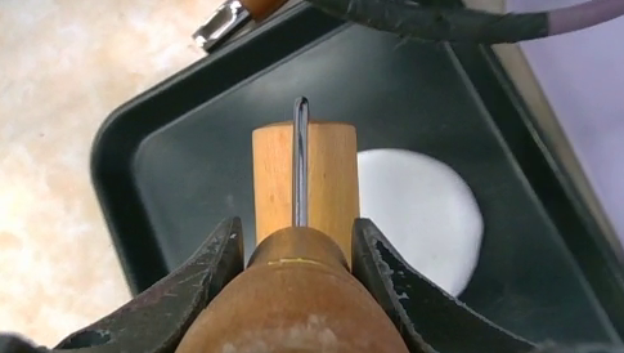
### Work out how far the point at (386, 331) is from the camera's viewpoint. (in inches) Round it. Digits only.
3

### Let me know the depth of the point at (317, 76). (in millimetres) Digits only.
337

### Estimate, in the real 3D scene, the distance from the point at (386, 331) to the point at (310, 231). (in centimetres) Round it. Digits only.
6

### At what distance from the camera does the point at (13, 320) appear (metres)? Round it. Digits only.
0.37

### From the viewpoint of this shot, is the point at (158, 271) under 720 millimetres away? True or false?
True.

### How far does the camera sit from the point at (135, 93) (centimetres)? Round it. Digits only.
37

